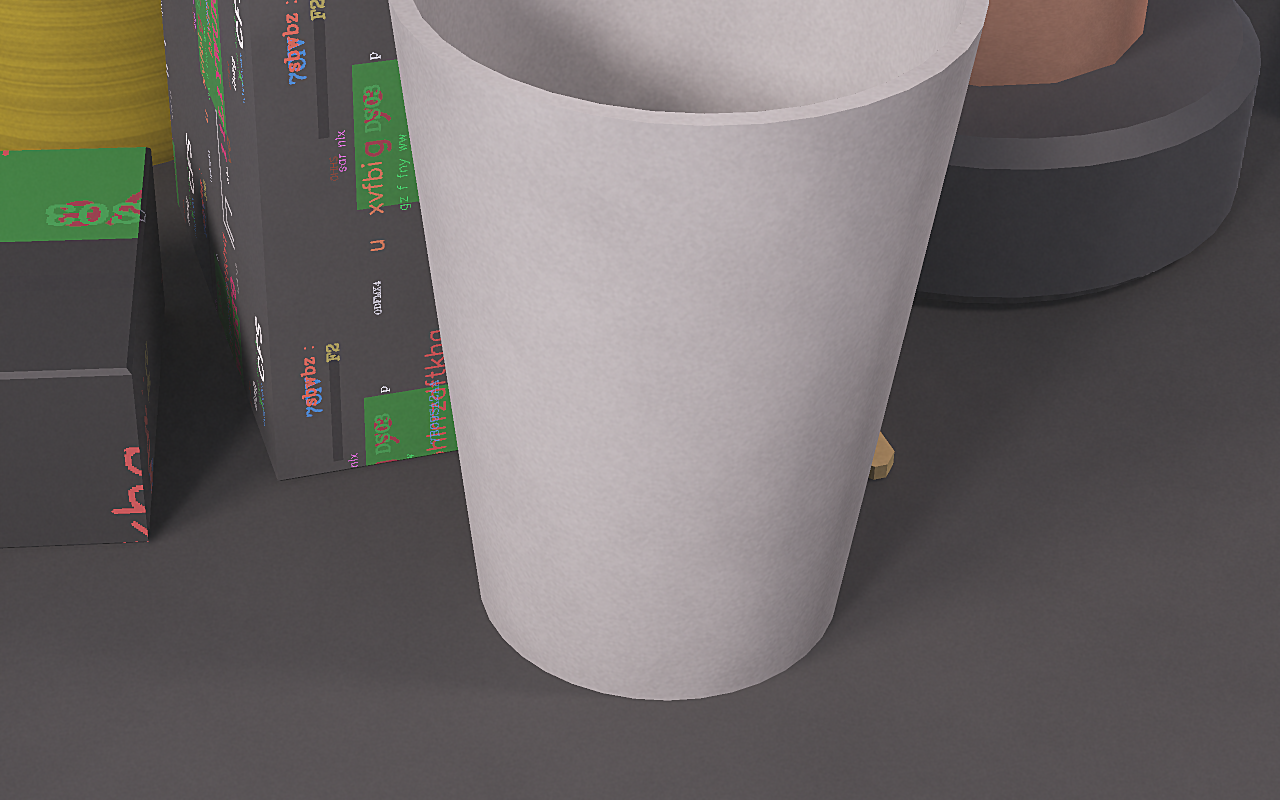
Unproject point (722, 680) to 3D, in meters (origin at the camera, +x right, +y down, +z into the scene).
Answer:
(0.012, 0.042, 0.389)

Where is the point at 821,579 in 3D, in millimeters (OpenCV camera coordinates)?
(27, 27, 388)

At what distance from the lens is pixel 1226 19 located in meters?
0.500

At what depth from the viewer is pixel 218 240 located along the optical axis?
1.478 ft

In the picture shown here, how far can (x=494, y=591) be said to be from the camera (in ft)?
1.294

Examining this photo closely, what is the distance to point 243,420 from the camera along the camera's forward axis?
44.3 cm

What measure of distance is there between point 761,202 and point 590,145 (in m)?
0.023

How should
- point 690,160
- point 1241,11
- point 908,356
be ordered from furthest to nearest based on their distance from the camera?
1. point 1241,11
2. point 908,356
3. point 690,160

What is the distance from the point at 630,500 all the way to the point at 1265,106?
0.237 metres

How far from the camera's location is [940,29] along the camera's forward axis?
36.2 cm

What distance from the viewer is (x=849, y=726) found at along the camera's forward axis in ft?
1.267

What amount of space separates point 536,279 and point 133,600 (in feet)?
0.334

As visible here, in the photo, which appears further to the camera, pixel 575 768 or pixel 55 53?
pixel 55 53

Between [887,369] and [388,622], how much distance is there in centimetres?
9.0

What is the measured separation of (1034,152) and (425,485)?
0.123 metres

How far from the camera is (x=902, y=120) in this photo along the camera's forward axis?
0.330 meters

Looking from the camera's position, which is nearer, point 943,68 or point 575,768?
point 943,68

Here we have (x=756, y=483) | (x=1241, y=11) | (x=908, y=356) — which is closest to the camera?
(x=756, y=483)

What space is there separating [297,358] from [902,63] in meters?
0.110

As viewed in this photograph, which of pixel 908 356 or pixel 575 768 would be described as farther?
pixel 908 356

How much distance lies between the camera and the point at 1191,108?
1.548 ft

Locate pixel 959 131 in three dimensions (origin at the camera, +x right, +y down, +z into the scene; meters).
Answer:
(0.057, -0.048, 0.461)

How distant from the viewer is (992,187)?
1.512ft
